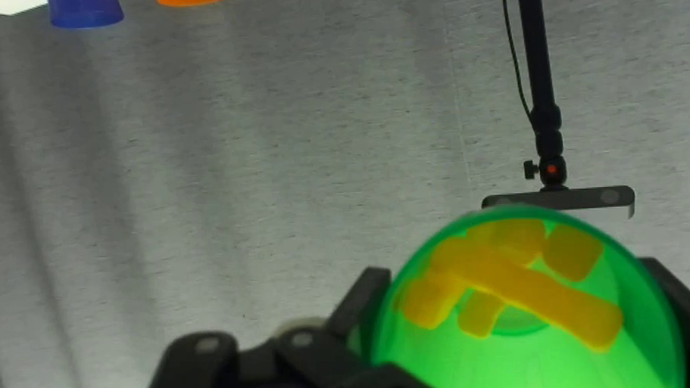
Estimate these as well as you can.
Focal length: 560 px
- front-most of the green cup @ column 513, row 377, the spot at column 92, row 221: The green cup @ column 513, row 377.
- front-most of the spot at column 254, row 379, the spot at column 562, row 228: The spot at column 254, row 379.
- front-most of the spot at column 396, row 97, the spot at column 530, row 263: The spot at column 530, row 263.
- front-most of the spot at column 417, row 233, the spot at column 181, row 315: The spot at column 417, row 233.
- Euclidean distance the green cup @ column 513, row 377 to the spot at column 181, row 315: 1423 millimetres.
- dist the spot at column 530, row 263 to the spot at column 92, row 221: 1532 millimetres.
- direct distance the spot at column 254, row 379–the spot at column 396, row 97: 1112 millimetres.
